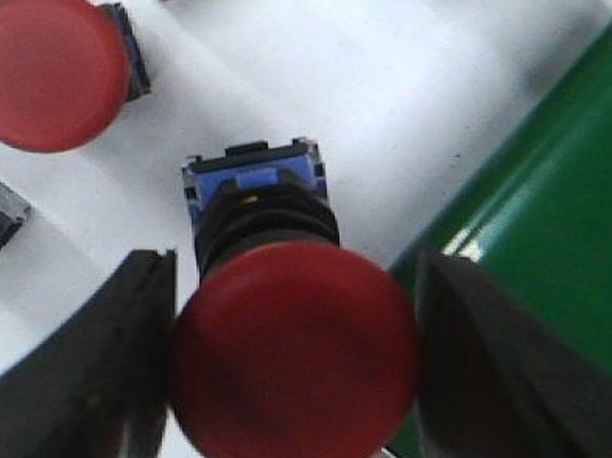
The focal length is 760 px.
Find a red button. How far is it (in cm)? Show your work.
Location: (295, 341)
Endpoints: (172, 363), (418, 363)
Apparent size = 418 - 172 = 246 px
Physical size: about 3.6 cm
Depth = focal length * physical size / apparent size = 760 * 3.6 / 246 = 11.1 cm
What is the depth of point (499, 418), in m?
0.085
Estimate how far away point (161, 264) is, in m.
0.117
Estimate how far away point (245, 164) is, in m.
0.192
